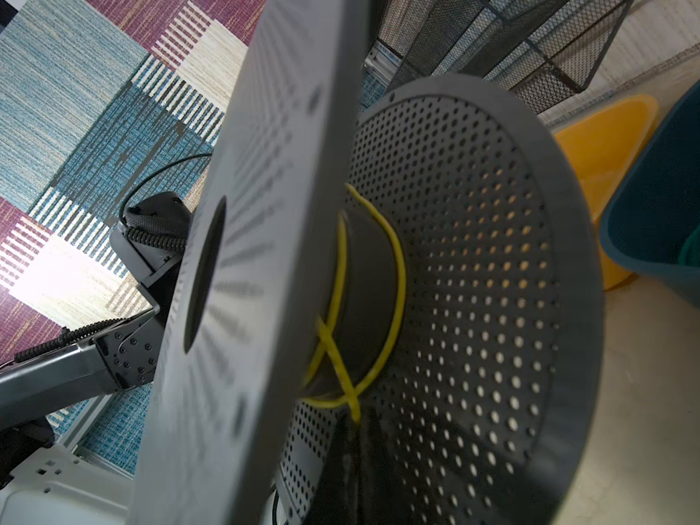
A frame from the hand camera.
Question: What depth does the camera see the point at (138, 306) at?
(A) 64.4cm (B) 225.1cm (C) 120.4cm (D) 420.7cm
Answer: A

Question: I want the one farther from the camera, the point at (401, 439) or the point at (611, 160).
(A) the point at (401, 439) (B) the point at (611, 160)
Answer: B

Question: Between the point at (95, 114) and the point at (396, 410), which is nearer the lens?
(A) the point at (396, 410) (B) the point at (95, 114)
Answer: A

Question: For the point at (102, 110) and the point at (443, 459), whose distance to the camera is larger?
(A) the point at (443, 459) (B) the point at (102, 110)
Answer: B

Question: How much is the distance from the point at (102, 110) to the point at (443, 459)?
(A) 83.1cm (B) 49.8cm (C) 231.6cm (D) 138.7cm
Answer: A

